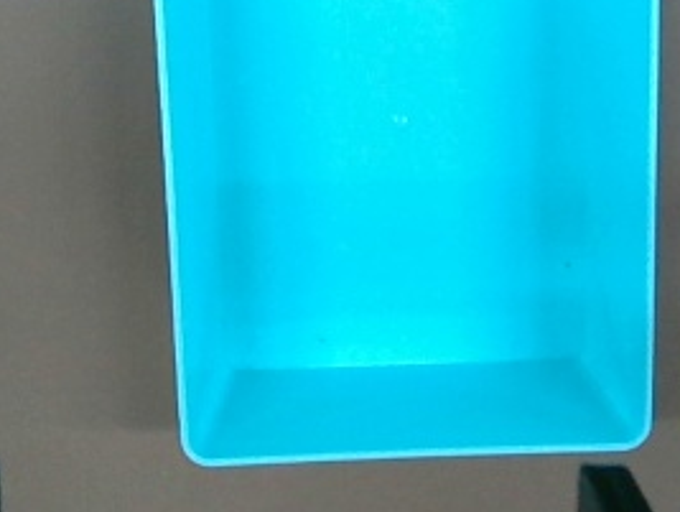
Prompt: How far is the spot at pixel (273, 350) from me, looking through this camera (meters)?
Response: 0.597m or so.

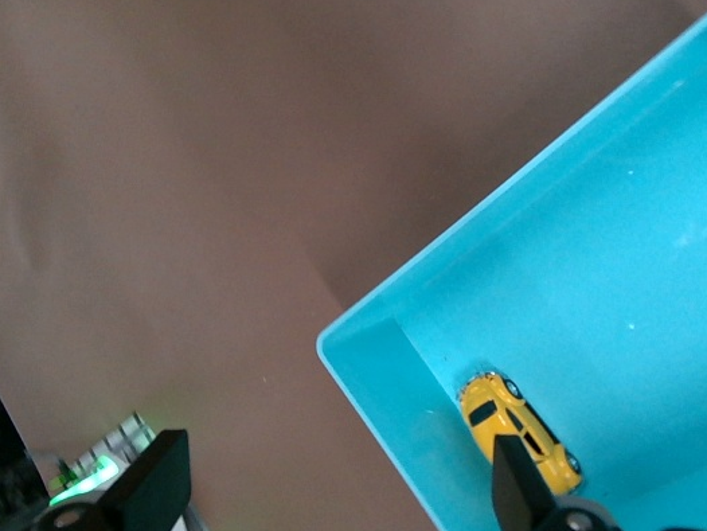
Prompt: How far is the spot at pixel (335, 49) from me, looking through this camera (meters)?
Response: 0.417m or so.

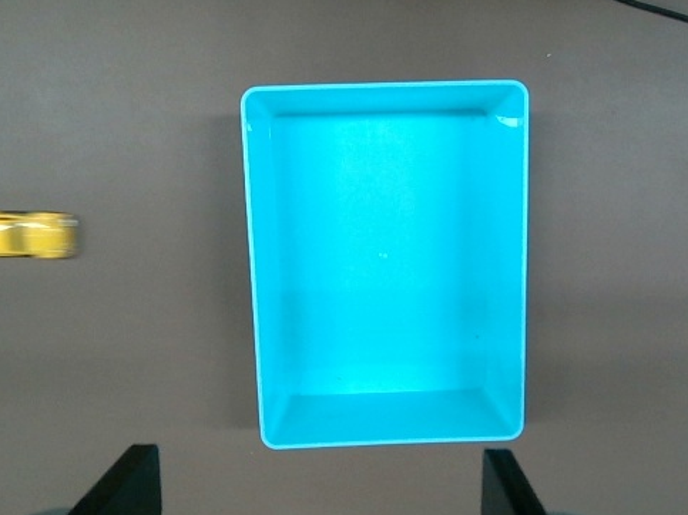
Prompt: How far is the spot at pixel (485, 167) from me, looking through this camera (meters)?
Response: 0.533m or so.

